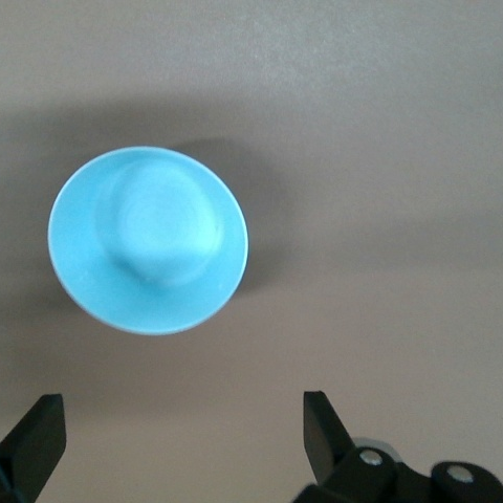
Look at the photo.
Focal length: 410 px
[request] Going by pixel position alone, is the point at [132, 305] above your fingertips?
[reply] Yes.
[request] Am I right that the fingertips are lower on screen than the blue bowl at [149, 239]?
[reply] Yes.
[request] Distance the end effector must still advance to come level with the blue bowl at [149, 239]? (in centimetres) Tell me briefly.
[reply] 13.4 centimeters.
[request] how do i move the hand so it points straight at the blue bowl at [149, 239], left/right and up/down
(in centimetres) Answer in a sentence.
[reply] Correction is 3.2 centimeters to the left and 5.4 centimeters up.
